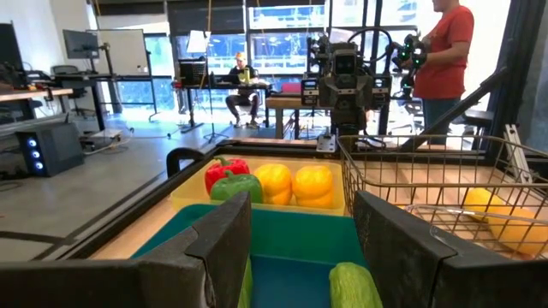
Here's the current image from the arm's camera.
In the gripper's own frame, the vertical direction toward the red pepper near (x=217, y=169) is down.
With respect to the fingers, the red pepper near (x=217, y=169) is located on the left.
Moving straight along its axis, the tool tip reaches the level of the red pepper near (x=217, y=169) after 35.2 cm.
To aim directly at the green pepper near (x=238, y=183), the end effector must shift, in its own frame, down.
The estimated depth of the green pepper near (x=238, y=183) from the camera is 41.9 cm.
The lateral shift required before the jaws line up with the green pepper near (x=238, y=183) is 6.9 cm left.
